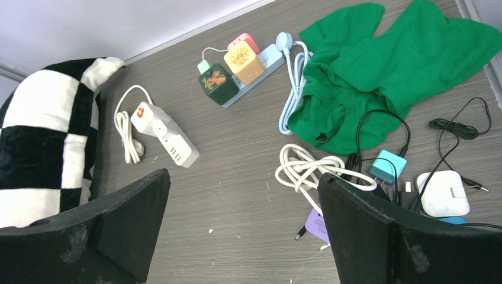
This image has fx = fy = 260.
<question>If this photo were rotated 180 degrees, would the plug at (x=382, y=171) end up left of centre?
[A] no
[B] yes</question>
<answer>B</answer>
<question>Reading the photo as a north-up map, which of the plug or the purple power strip would you reach first when walking in from its southern edge?
[A] the purple power strip
[B] the plug</question>
<answer>A</answer>
<question>If you slide a sheet of paper up over the printed photo from its bottom edge, which of the purple power strip or the plug gets hidden first?
[A] the plug
[B] the purple power strip</question>
<answer>B</answer>
<question>To set a cup down as far from the plug as possible, which side of the image should it go on, right or left?
[A] right
[B] left</question>
<answer>B</answer>
